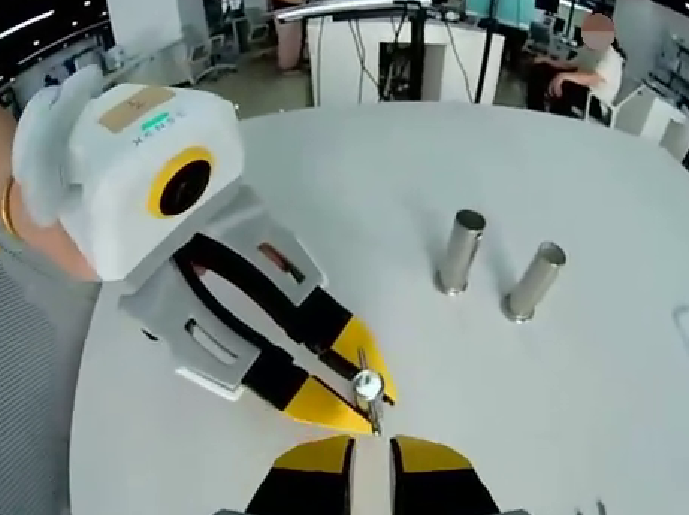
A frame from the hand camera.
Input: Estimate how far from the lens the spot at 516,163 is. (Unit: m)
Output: ~0.344 m
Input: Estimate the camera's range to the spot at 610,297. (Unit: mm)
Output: ~208 mm
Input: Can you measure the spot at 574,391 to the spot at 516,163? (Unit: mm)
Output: ~285 mm
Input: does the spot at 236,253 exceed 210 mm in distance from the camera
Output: no
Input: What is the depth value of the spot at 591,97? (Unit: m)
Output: ~1.403 m
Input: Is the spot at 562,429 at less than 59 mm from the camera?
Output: no
